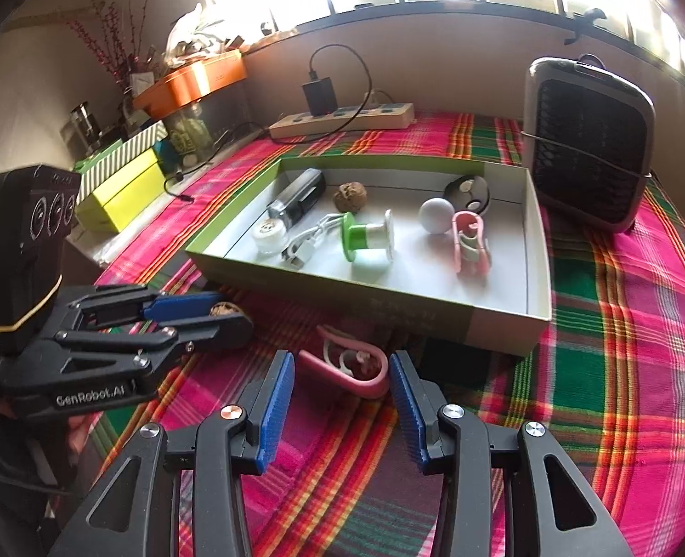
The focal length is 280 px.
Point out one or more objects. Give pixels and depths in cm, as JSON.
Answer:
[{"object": "beige power strip", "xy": [341, 118], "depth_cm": 39.8}, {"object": "black charger", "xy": [318, 95], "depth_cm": 40.3}]

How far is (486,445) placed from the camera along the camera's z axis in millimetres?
60

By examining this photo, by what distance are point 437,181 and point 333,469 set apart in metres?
0.223

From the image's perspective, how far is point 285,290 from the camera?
168 millimetres

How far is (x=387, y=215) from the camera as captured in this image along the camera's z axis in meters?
0.168

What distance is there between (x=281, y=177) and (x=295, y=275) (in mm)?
172

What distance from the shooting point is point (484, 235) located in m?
0.185

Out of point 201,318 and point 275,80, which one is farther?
point 275,80

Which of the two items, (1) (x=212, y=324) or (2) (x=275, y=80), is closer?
(1) (x=212, y=324)

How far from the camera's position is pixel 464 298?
0.510ft

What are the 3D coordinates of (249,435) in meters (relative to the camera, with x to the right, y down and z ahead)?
(-0.027, 0.046, 0.070)

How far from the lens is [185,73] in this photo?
36.1 centimetres

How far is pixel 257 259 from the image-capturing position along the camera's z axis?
220 mm

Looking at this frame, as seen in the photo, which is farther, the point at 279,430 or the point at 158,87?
the point at 158,87

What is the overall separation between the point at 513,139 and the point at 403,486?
409mm

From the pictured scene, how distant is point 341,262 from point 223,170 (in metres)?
0.336

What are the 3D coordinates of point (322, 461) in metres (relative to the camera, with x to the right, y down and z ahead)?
(-0.009, 0.085, 0.112)

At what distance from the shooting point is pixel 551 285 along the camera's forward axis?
0.479ft
